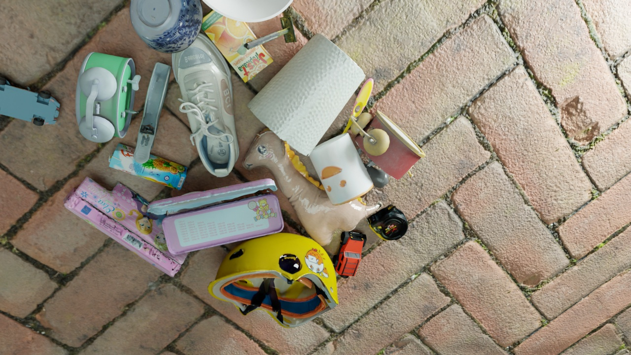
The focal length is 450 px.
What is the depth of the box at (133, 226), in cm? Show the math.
Endpoints: (78, 186), (186, 257)
Actual size ≈ 23.4 cm
Size in pixels = √((186 − 78)² + (257 − 186)²) = 129 px
Distance from the camera = focal length × actual size / size in pixels = 450 × 23.4 / 129 = 81.6 cm
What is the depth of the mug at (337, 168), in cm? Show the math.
Endpoints: (326, 141), (355, 199)
Actual size ≈ 11.5 cm
Size in pixels = √((355 − 326)² + (199 − 141)²) = 65 px
Distance from the camera = focal length × actual size / size in pixels = 450 × 11.5 / 65 = 79.6 cm
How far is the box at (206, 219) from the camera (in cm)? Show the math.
Endpoints: (147, 212), (275, 183)
Actual size ≈ 22.9 cm
Size in pixels = √((275 − 147)² + (212 − 183)²) = 131 px
Distance from the camera = focal length × actual size / size in pixels = 450 × 22.9 / 131 = 78.7 cm
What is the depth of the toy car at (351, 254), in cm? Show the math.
Endpoints: (357, 232), (341, 276)
Actual size ≈ 9.8 cm
Size in pixels = √((357 − 341)² + (276 − 232)²) = 47 px
Distance from the camera = focal length × actual size / size in pixels = 450 × 9.8 / 47 = 93.8 cm
